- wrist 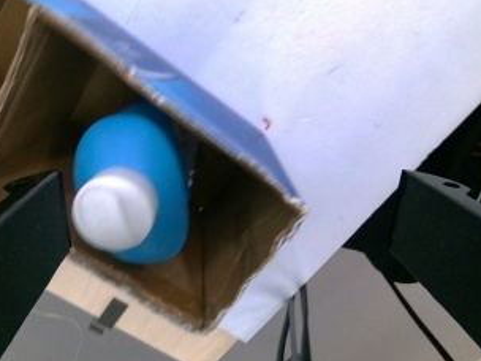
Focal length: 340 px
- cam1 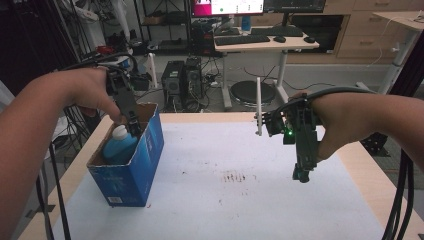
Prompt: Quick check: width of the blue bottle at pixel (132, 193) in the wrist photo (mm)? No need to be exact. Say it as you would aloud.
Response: fifty-four millimetres

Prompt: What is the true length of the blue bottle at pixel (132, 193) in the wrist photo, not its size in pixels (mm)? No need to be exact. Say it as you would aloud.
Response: eighty-one millimetres

